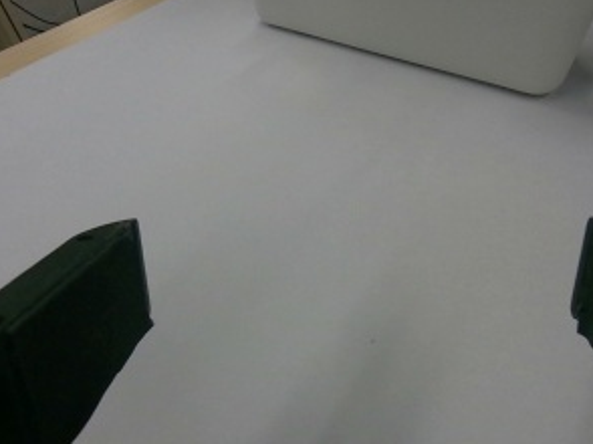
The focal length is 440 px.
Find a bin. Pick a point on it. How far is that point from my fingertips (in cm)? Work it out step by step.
Where the fingertips would meet: at (362, 231), depth ≈ 11.4 cm
Bin: at (430, 11), depth ≈ 30.7 cm
Forward = object depth − fingertip depth = 30.7 − 11.4 = 19.3 cm
Right of the fingertips ≈ 6.5 cm
Down from the fingertips ≈ -14.2 cm
Straight-line distance = √(forward² + right² + down²) = √(19.3² + 6.5² + (-14.2)²) = 24.8 cm
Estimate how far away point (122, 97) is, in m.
0.326
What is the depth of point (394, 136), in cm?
28.8
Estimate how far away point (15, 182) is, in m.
0.261
